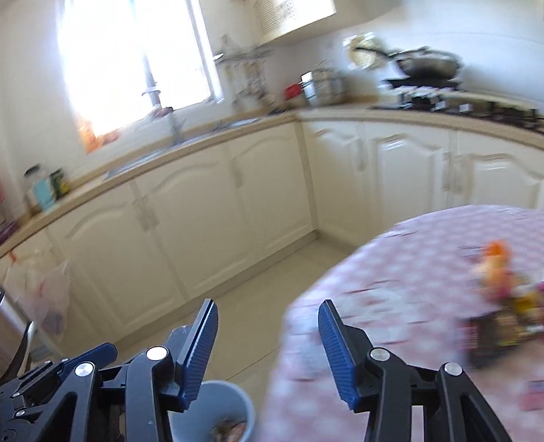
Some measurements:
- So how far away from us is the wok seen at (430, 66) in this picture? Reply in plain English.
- Around 0.77 m.
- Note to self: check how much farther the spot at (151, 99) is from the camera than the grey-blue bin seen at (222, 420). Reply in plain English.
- That's about 0.69 m.
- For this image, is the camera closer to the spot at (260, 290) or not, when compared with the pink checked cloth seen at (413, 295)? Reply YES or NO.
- NO
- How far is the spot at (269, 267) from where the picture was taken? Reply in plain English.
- It's 1.47 m away.
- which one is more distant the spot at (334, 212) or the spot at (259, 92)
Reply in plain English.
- The spot at (259, 92) is farther.
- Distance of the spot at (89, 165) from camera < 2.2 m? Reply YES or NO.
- YES
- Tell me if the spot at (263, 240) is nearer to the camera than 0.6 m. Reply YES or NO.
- NO
